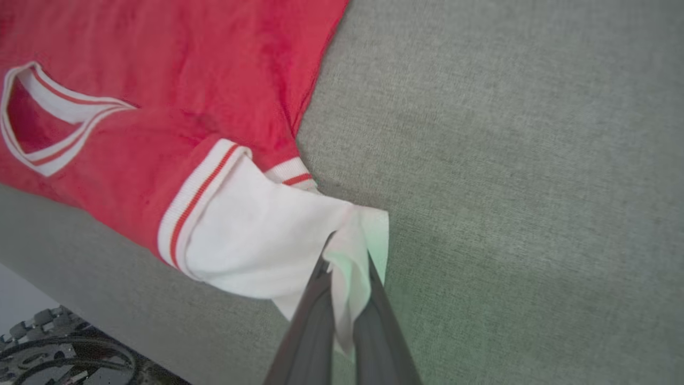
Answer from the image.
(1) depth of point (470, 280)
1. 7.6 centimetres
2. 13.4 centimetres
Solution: 2. 13.4 centimetres
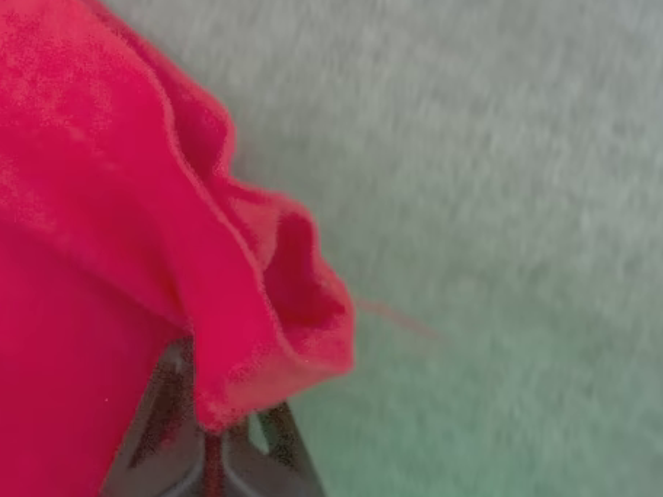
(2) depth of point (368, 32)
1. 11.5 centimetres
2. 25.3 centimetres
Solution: 1. 11.5 centimetres
